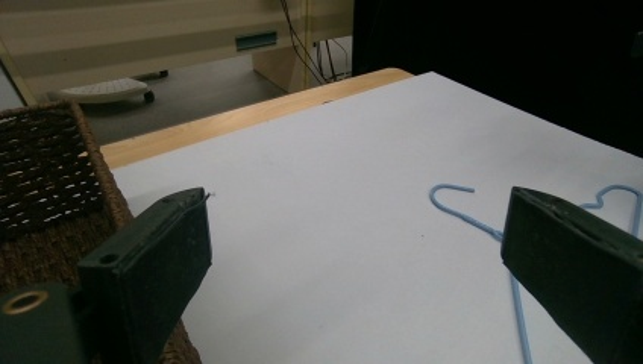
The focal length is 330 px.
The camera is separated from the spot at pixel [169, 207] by 8.1 centimeters.
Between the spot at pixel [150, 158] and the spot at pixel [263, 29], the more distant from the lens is the spot at pixel [263, 29].
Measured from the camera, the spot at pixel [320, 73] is 180.6 centimeters away.
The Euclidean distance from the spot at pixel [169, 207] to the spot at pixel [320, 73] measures 182.7 centimeters.
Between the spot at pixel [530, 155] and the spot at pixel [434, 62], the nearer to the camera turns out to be the spot at pixel [530, 155].
